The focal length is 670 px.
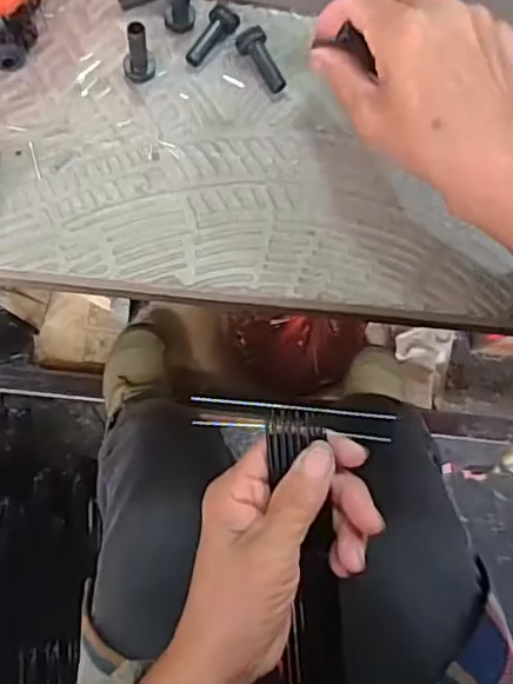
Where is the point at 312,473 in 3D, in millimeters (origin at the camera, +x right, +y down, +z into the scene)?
(24, 60, 317)

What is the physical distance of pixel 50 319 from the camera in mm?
1060

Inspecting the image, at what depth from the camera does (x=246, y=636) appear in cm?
29.9

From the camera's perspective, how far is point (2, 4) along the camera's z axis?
31.4 cm

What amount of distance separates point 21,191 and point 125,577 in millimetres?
302

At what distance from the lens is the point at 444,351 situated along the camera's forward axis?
116.8 cm

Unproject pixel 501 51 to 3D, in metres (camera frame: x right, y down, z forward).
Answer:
(0.109, -0.132, 0.303)

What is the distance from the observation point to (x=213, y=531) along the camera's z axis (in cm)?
31.8

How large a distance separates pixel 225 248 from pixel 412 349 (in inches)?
33.46

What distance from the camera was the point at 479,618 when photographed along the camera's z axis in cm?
51.7

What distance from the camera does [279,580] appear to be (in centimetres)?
29.8

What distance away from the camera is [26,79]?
364 mm

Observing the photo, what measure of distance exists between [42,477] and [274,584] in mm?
759

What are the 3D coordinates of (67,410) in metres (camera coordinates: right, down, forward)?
(-0.331, 0.113, 1.135)

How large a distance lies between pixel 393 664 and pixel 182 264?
1.055ft

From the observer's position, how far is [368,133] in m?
0.318

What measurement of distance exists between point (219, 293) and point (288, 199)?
0.067 metres
